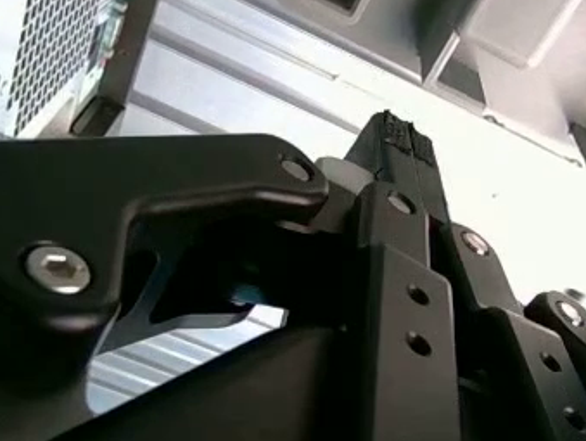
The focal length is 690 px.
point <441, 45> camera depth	31.4 centimetres
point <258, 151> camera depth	12.0 centimetres
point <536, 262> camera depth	42.1 centimetres
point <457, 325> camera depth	11.6 centimetres
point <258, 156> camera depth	11.8 centimetres
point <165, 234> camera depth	9.9 centimetres
